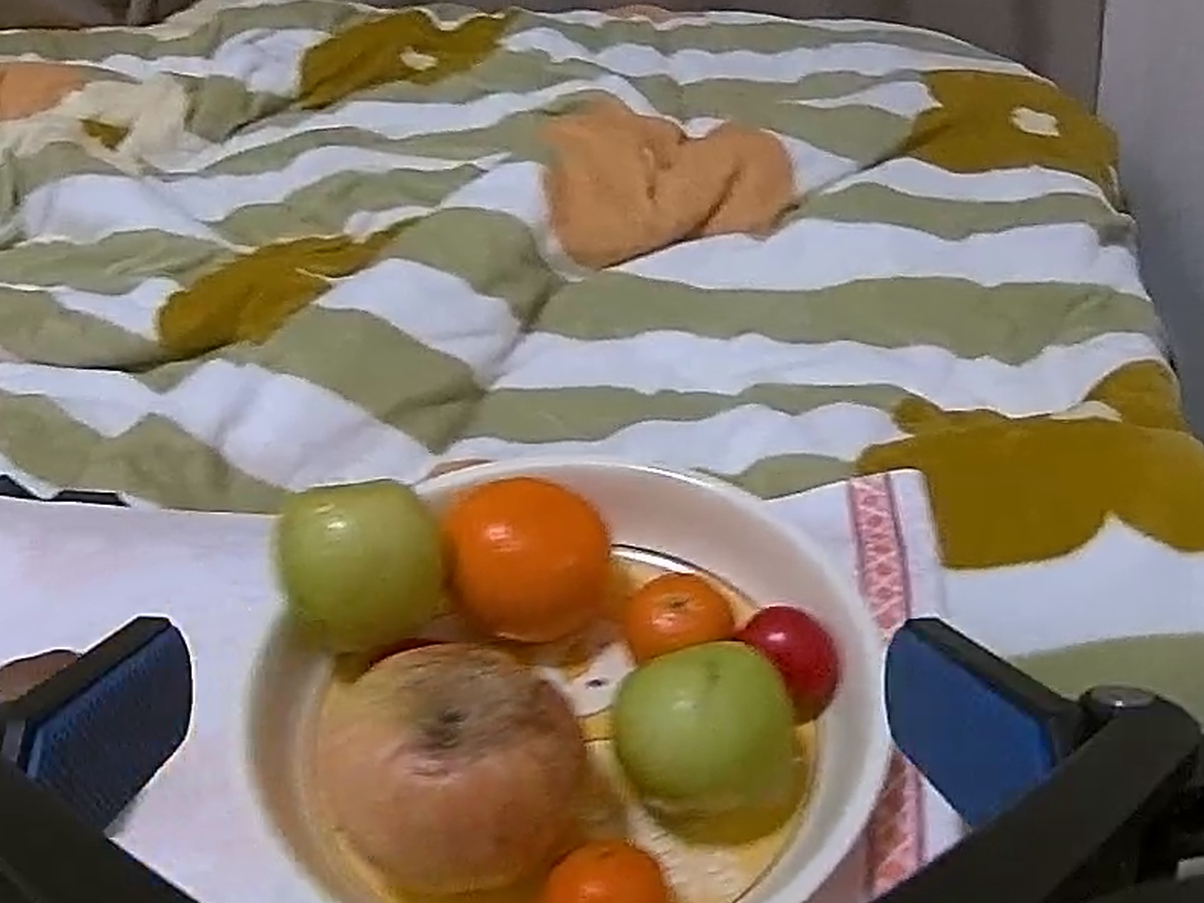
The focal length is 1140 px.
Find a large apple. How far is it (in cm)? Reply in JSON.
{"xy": [358, 549], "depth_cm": 33.9}
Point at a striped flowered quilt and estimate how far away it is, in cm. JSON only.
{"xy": [256, 247], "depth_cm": 93.5}
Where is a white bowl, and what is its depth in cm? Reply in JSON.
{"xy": [678, 514], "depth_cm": 39.7}
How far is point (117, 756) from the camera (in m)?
0.106
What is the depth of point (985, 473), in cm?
55.9
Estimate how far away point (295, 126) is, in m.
1.127
